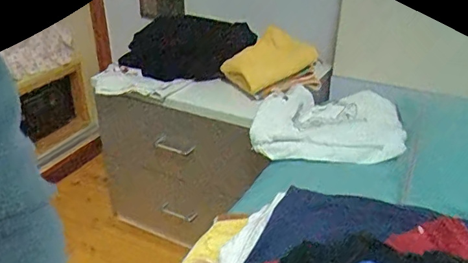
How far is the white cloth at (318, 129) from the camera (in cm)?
101.5
